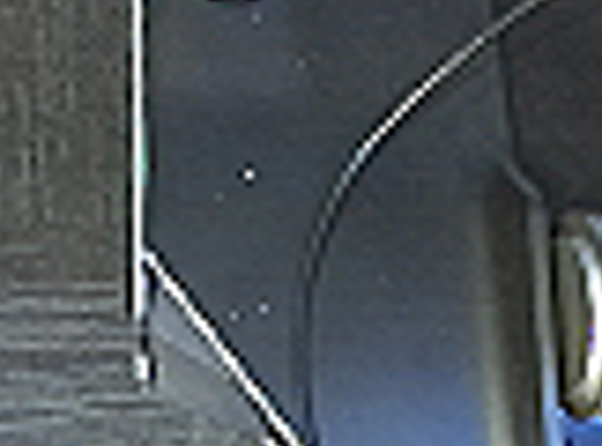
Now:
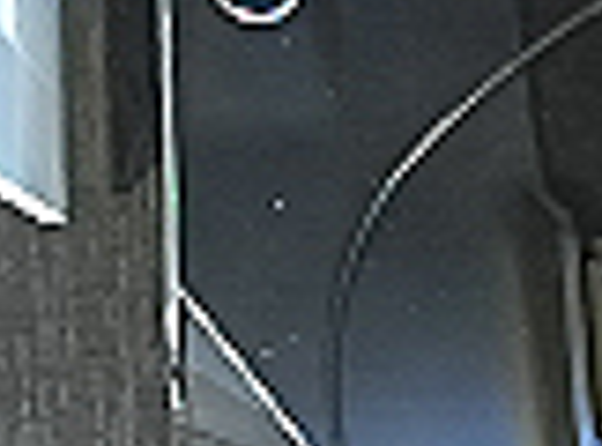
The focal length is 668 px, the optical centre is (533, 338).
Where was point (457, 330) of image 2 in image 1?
[426, 303]
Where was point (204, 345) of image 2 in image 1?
[174, 314]
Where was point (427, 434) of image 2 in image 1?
[395, 404]
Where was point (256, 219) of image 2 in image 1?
[226, 189]
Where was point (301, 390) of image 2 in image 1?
[271, 360]
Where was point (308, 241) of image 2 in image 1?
[278, 211]
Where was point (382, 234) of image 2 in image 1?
[352, 204]
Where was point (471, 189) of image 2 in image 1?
[442, 164]
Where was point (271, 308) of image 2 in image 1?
[240, 276]
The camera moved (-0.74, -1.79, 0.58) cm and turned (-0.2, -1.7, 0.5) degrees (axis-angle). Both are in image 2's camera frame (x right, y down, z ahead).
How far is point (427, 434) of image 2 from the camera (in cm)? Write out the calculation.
In image 1: (395, 404)
Lens distortion: small
With the camera's turn undone = (395, 404) rotated by (0.2, 1.7, -0.5) degrees = (416, 402)
Parallax in y = 402 - 434 = -32 px
Pixels from centre = 402 - 338 = 64 px
Depth = (focal length * move down - pixels from centre * move ahead) / parallax = (668 * (-1.79) - 64 * 0.58) / (-32) = (-1195.72 - 37.12) / (-32) = -1232.84 / (-32) = 38.5 cm
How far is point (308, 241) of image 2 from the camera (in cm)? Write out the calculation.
In image 1: (278, 211)
Lens distortion: small
With the camera's turn undone = (278, 211) rotated by (0.2, 1.7, -0.5) degrees = (299, 212)
Parallax in y = 212 - 241 = -29 px
Pixels from centre = 212 - 338 = -126 px
Depth = (focal length * move down - pixels from centre * move ahead) / parallax = (668 * (-1.79) - (-126) * 0.58) / (-29) = (-1195.72 - (-73.08)) / (-29) = -1122.64 / (-29) = 38.7 cm
